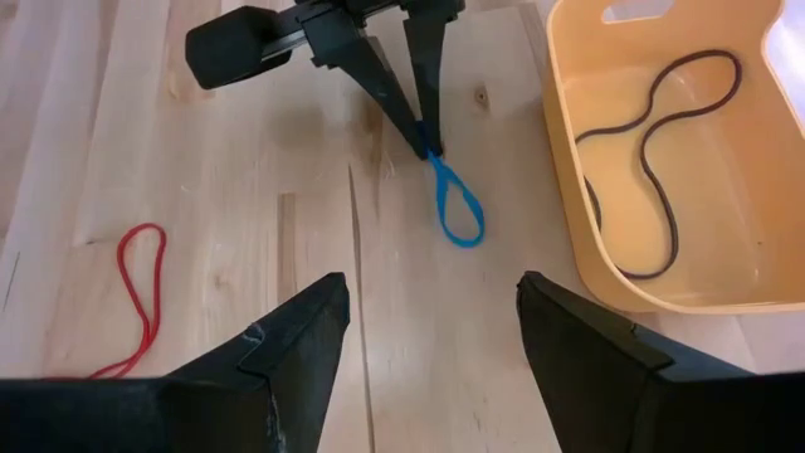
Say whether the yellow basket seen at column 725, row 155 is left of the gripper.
Nope
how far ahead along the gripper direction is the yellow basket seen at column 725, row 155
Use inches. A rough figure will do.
4 in
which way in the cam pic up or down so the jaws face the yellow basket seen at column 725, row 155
Up
